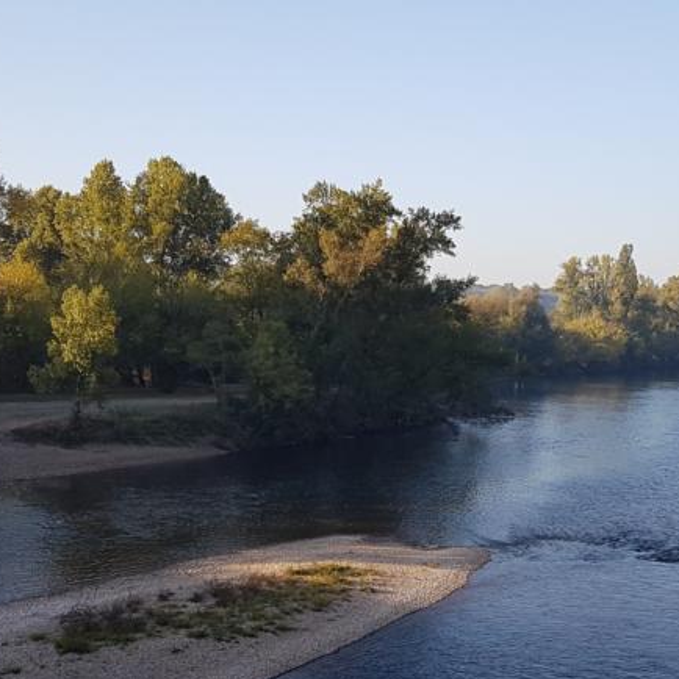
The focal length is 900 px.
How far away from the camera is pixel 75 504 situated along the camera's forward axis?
53.3 metres

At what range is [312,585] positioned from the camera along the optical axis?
36.3 m

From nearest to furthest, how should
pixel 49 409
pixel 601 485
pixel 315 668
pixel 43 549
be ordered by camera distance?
1. pixel 315 668
2. pixel 43 549
3. pixel 601 485
4. pixel 49 409

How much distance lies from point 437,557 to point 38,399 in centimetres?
4946

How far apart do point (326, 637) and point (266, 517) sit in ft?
70.2

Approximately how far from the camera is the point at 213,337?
80.3 m

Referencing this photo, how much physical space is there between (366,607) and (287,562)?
7257mm

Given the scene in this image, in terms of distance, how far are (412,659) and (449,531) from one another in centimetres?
1995

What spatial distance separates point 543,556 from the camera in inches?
1702

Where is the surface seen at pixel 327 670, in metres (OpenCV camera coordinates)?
(-0.37, 10.61, 28.53)

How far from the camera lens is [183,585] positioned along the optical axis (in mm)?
35993

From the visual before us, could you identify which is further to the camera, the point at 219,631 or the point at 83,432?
the point at 83,432

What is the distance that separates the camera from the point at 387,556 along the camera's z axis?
140 feet

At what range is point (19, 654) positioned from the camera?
2793 centimetres

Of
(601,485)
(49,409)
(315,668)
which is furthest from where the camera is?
(49,409)

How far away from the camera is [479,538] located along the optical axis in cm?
4723

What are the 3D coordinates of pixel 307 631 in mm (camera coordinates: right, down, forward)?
(-1118, 10296, 31472)

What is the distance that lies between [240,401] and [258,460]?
8.73 m

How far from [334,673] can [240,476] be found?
124 feet

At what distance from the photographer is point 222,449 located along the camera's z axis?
76.3m

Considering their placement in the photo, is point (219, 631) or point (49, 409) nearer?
point (219, 631)

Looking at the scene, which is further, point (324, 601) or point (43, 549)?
point (43, 549)

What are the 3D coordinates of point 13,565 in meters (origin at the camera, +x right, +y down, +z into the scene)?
(-14.22, 9.92, 40.04)
